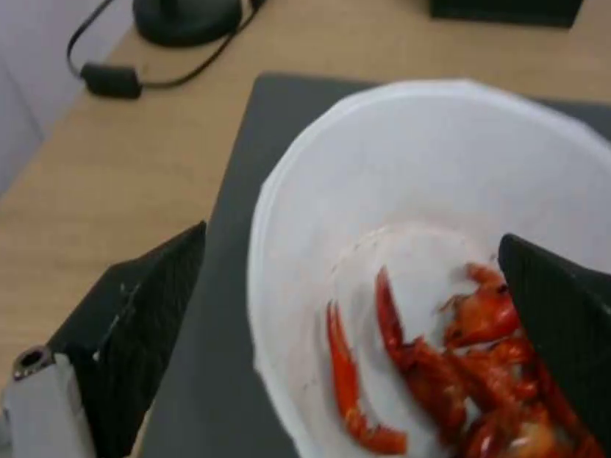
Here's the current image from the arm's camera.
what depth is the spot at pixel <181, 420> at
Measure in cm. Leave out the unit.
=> 23.1
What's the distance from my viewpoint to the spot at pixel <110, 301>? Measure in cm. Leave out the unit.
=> 8.6
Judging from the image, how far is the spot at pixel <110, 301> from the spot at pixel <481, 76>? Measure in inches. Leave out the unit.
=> 18.7
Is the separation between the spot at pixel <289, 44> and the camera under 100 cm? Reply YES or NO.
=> YES
